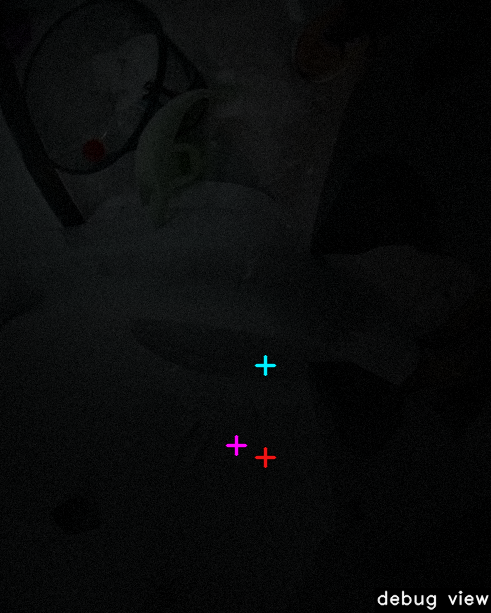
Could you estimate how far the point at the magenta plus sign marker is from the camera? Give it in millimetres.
1196
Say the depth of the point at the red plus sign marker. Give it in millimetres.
1120
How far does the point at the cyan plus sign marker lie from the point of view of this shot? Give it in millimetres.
292
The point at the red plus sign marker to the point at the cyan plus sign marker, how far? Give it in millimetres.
1429
